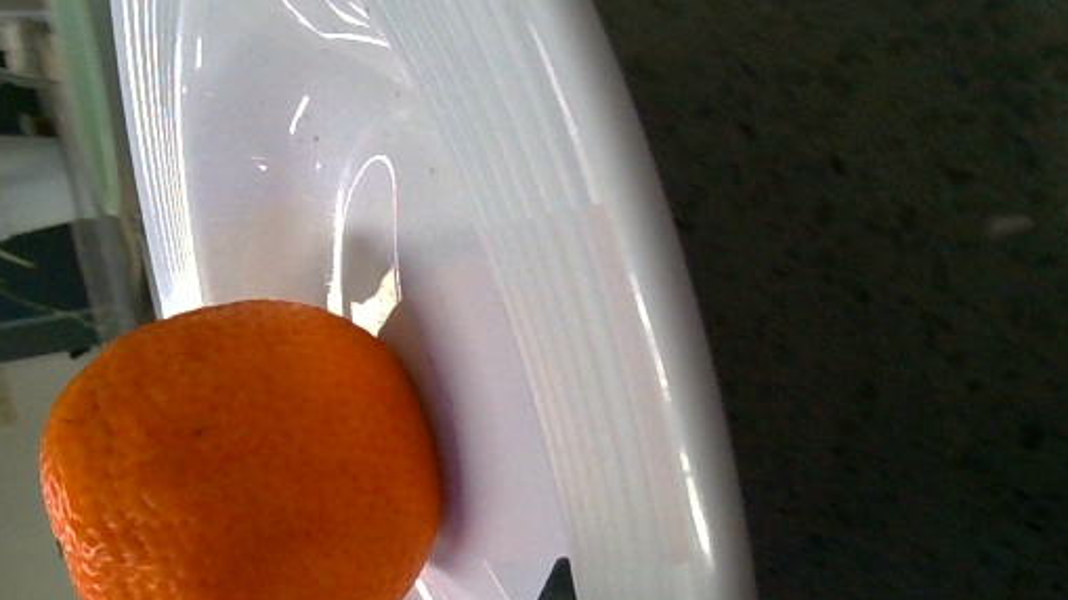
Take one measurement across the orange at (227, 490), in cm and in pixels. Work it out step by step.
Actual size ≈ 6.5 cm
Edges: (61, 546), (427, 424)
Size in pixels = sqrt((427 - 61)^2 + (546 - 424)^2) = 386 px
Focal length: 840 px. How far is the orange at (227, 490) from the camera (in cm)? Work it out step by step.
Distance = focal length * actual size / size in pixels = 840 * 6.5 / 386 = 14.1 cm
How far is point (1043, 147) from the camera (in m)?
0.081
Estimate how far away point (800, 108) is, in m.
0.104
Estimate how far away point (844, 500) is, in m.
0.115
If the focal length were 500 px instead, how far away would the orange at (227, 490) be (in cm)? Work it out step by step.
Distance = focal length * actual size / size in pixels = 500 * 6.5 / 386 = 8.4 cm
